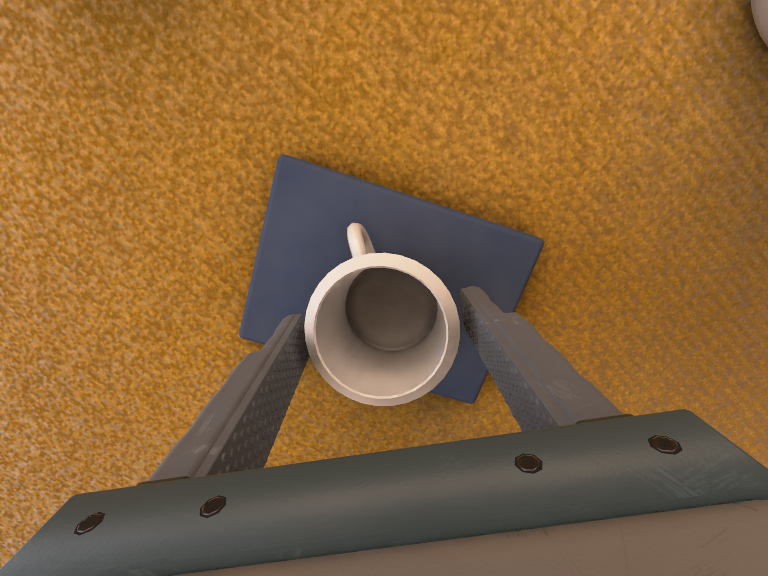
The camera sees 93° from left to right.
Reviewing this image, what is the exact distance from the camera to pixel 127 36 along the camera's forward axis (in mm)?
231

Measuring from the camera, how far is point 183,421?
307mm

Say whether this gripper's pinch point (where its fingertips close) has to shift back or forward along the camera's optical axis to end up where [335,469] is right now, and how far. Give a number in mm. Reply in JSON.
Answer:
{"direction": "back", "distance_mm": 135}

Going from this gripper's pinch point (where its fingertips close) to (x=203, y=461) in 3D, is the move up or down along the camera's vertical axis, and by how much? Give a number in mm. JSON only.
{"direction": "down", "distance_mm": 28}

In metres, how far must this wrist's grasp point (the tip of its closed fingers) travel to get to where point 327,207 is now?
0.083

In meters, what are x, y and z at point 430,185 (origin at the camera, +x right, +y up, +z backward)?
(0.032, 0.071, -0.254)

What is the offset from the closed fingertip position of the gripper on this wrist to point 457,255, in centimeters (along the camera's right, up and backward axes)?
(4.8, 4.0, -3.4)

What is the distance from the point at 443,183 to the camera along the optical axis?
253 millimetres

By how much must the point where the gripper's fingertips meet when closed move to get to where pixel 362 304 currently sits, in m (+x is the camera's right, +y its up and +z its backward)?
(-0.014, 0.007, -0.039)

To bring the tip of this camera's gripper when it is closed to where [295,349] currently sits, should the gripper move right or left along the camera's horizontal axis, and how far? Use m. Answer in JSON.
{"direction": "left", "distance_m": 0.043}

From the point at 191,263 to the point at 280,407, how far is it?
0.170m

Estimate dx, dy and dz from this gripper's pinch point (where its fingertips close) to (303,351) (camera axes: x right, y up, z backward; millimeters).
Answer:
(-42, -15, 14)

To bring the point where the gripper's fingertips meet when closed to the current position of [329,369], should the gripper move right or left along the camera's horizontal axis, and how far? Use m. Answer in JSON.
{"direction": "left", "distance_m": 0.027}

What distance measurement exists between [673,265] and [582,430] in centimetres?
26.4

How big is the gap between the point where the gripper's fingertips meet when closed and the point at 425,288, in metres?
0.047

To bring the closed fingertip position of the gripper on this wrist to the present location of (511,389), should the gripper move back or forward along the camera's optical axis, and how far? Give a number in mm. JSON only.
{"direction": "back", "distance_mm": 82}

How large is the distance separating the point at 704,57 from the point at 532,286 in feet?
0.575

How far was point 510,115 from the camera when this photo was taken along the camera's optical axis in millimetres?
241

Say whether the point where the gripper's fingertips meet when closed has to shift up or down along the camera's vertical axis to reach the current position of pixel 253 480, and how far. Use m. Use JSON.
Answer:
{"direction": "down", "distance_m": 0.020}

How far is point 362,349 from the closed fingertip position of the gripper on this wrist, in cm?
3.8
